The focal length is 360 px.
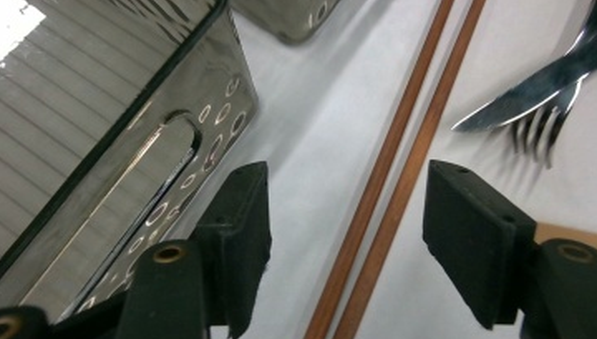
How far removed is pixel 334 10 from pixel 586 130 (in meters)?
0.14

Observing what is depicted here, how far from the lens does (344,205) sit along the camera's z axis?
0.16 metres

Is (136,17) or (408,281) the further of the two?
(136,17)

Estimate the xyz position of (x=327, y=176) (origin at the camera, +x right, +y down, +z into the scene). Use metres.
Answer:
(0.013, 0.003, 0.165)

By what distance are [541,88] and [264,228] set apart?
148 mm

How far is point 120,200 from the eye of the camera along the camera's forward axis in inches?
6.45

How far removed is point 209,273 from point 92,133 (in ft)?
0.43

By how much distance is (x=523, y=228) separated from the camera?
2.51 inches

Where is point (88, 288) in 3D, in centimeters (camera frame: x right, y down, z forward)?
(-7.0, 4.0, 12.5)

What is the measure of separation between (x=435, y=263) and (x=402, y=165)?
0.04 m

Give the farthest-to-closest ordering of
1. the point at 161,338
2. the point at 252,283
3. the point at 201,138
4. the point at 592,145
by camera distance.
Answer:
the point at 592,145
the point at 201,138
the point at 252,283
the point at 161,338

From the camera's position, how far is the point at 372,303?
5.95 inches

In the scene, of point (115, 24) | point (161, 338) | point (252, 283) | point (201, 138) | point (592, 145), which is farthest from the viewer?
point (115, 24)

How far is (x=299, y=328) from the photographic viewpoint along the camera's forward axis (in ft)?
0.49

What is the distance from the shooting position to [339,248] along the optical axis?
6.17 inches

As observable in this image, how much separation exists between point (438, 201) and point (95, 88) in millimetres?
167

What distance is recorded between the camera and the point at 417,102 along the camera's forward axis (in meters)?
0.17

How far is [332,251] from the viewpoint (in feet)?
0.51

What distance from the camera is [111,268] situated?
13.1 cm

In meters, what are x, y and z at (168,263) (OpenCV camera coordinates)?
(-0.023, 0.017, 0.066)

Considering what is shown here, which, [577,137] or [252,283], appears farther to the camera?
[577,137]

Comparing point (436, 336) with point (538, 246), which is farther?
point (436, 336)

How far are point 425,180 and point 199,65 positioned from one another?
0.359 feet
